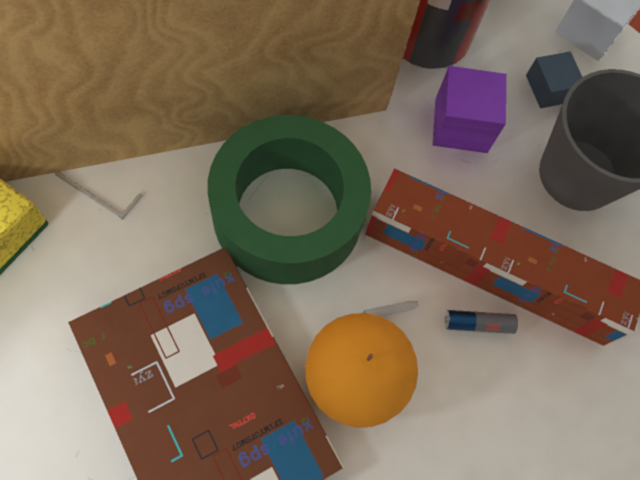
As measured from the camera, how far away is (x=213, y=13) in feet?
1.294

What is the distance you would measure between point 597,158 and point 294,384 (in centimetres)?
30.9

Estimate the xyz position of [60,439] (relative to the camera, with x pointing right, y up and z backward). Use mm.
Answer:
(-171, -132, -443)

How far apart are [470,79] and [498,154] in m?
0.068

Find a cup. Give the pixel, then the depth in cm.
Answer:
(599,137), 54.1 cm

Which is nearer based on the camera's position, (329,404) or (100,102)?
(329,404)

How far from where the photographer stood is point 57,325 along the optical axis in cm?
47.0

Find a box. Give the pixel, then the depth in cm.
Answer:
[506,259], 46.2 cm

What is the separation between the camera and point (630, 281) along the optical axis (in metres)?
0.462

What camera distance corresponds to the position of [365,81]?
1.655 feet

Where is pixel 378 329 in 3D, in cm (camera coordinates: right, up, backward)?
(3.7, -5.6, -42.1)

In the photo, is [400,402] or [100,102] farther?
[100,102]

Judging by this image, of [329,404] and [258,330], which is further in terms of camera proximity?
[258,330]

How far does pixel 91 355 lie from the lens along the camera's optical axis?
17.48 inches

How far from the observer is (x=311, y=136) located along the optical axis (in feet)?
1.589

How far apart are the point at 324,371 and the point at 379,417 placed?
0.045 m

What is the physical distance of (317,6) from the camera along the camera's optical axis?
1.352ft

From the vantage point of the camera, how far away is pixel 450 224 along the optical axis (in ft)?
1.536

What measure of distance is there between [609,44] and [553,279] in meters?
0.235
